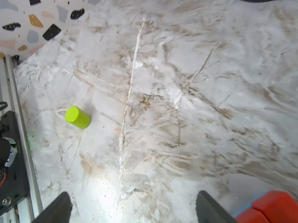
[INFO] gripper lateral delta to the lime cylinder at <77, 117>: 9.5 cm to the left
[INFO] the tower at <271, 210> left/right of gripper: right
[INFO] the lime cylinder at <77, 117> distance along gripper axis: 17.2 cm
